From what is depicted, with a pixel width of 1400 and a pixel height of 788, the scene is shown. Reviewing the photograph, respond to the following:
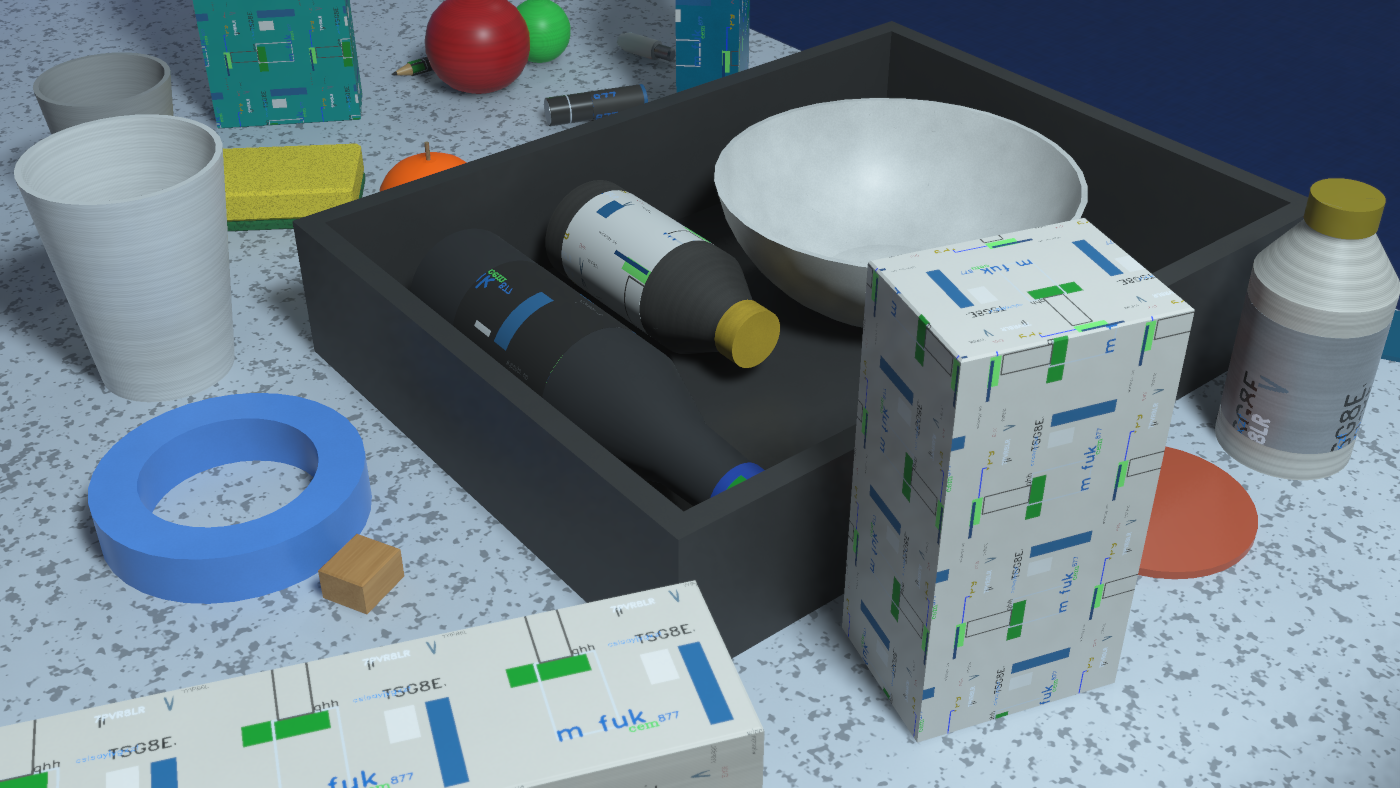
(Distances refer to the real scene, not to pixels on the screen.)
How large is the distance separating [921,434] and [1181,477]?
0.766 feet

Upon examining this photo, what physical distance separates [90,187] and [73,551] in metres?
0.19

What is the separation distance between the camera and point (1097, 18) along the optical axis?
274.3cm

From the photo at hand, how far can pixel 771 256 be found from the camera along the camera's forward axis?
75.5 cm

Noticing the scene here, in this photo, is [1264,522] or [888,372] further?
[1264,522]

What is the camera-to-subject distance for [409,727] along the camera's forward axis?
0.33 meters

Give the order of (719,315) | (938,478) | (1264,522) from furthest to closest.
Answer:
(719,315) > (1264,522) > (938,478)

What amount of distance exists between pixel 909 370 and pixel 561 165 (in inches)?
14.08

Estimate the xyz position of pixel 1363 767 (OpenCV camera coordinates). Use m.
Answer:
(0.241, 0.136, 0.569)

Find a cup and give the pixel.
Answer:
[139,248]

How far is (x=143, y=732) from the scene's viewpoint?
0.33 m

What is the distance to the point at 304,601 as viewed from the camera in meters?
0.64

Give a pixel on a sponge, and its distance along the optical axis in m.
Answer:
[288, 183], 0.889 m

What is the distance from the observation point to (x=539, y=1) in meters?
1.06

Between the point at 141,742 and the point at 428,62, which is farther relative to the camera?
the point at 428,62

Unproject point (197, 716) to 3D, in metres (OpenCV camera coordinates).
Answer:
(-0.108, 0.069, 0.335)

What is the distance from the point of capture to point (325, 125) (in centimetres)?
100.6

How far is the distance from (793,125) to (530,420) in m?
0.32

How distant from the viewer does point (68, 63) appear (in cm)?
87.3
